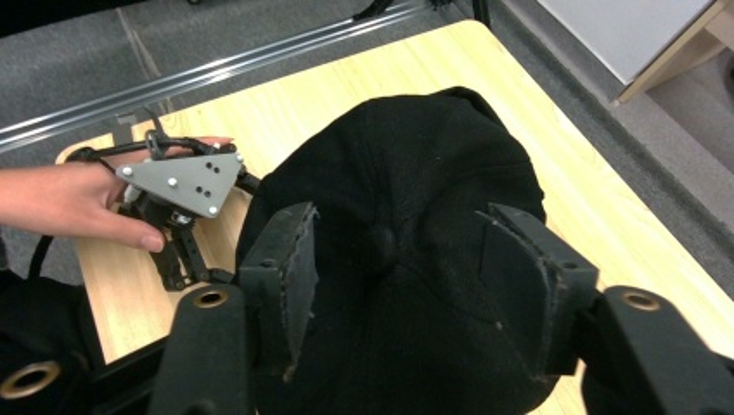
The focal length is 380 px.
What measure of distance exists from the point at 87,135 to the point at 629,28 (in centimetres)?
175.1

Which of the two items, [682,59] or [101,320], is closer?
[101,320]

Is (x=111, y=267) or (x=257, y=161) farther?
(x=257, y=161)

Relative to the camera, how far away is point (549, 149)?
0.484m

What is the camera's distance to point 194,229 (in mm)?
392

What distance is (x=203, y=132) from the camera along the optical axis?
1.467 feet

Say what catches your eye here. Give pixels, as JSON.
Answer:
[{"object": "cap", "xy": [416, 147]}]

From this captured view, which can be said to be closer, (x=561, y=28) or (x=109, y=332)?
(x=109, y=332)

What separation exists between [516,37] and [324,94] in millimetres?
1347

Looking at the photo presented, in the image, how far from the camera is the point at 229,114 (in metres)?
0.460

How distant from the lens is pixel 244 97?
0.474 m

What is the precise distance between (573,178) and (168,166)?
0.447 meters

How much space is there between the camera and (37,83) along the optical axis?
3.858ft

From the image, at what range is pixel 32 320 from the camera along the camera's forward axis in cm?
37.5

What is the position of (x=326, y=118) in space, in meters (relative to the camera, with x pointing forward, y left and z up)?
(0.471, 0.050, 0.111)

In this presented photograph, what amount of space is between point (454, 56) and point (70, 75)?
1281 mm

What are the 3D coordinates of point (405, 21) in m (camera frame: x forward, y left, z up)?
(1.476, -0.156, 0.732)

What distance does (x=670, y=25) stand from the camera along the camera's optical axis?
3.707 ft
